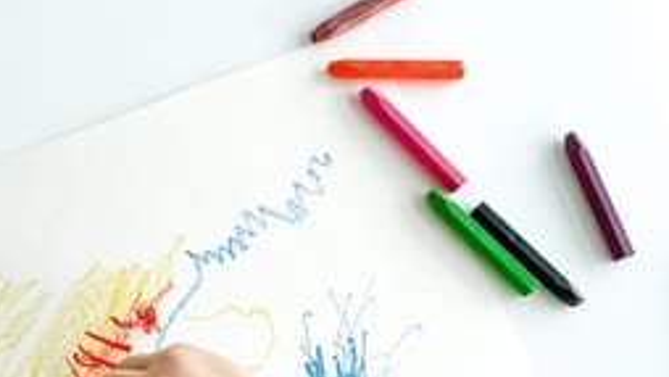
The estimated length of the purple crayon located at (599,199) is 6.5 centimeters.
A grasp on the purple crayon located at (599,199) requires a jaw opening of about 0.9 centimeters.
